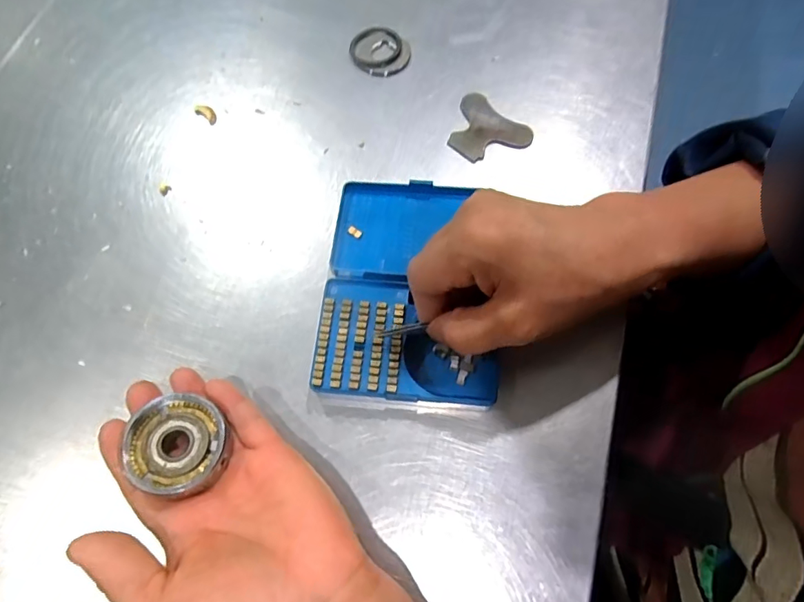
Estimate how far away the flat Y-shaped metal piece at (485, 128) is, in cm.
36.6
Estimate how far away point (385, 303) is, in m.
0.299
